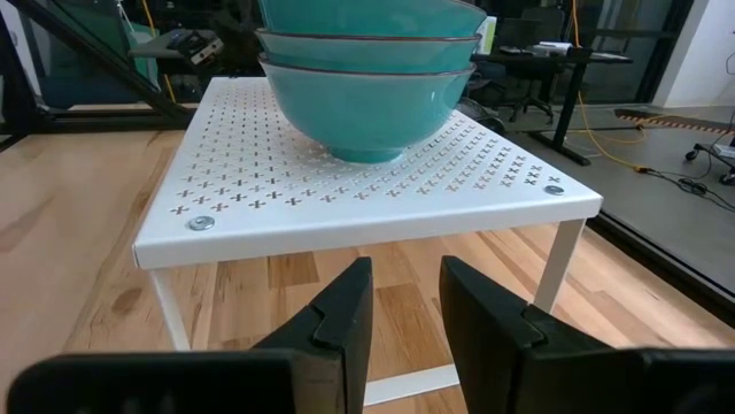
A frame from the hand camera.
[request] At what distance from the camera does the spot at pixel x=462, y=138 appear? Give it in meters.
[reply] approx. 0.267 m
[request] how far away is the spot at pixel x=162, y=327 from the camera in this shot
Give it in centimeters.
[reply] approx. 27.8 cm
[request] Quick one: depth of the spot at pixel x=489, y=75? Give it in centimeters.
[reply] approx. 324.8 cm
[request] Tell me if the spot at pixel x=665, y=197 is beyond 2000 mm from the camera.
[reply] yes
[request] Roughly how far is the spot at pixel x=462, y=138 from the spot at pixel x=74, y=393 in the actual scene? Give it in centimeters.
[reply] approx. 25.8 cm
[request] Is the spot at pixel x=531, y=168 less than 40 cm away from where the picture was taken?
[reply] yes
